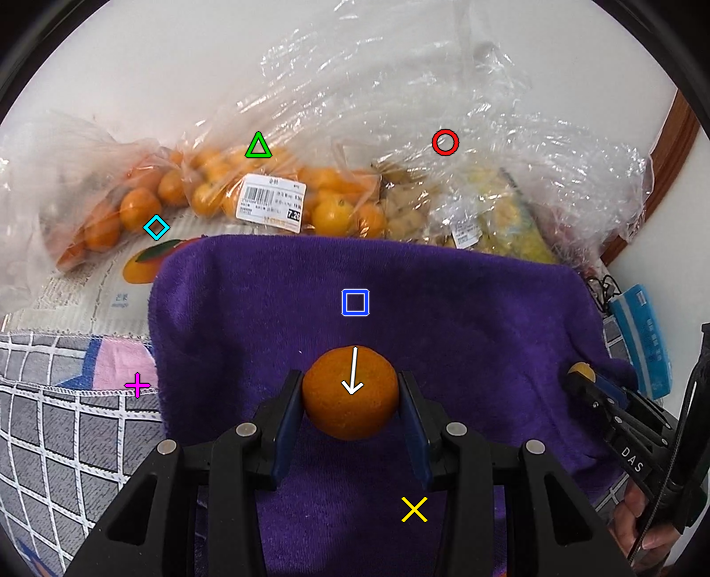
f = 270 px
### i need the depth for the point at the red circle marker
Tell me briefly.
Close to 19.2cm.

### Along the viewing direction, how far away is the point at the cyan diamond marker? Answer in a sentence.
It's about 18.7cm away.

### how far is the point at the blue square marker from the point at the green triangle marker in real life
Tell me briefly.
Estimated: 14.4cm.

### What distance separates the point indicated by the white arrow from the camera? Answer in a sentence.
I'd estimate 9.9cm.

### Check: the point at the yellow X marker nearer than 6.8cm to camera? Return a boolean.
False

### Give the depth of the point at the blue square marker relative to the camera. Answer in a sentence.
I'd say 17.3cm.

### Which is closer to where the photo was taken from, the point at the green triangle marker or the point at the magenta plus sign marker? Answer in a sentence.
The point at the magenta plus sign marker is the nearer one.

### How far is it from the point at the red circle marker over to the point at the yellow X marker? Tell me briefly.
About 26.6cm, straight-line.

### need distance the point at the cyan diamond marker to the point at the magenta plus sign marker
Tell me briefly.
Looks like 14.1cm.

